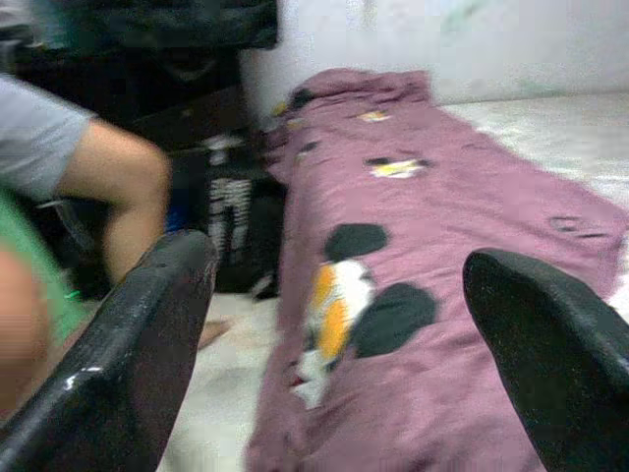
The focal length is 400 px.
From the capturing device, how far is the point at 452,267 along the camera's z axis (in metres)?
0.467

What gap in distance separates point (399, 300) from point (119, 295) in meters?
0.390

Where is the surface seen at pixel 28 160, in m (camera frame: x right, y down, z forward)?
(-0.470, -0.120, 0.648)

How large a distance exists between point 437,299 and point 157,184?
24.44 inches

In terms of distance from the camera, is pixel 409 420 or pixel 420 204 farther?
pixel 420 204

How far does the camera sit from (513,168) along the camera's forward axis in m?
0.751

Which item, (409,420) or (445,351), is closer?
(409,420)

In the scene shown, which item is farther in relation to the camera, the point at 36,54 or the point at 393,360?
the point at 36,54

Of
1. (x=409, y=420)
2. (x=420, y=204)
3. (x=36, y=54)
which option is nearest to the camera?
(x=409, y=420)

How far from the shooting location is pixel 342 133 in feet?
3.418

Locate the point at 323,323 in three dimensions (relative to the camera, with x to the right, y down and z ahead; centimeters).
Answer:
(0.8, 11.2, 50.4)

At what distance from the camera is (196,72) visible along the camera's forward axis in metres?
0.984

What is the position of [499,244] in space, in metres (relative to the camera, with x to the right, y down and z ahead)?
(0.231, 0.012, 0.504)

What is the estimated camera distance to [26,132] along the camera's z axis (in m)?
0.640

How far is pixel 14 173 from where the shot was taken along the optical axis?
2.121 ft

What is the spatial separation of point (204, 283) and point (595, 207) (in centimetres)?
63.4

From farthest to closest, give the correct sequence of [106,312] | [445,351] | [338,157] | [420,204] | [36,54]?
[36,54] > [338,157] > [420,204] > [445,351] > [106,312]

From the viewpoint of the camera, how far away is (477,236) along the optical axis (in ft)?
1.732

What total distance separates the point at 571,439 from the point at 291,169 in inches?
43.31

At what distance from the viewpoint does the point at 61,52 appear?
1046mm

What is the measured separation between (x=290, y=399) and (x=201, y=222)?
0.707 m

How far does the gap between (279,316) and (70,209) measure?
2.051 ft

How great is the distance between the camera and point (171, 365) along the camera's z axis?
74 mm
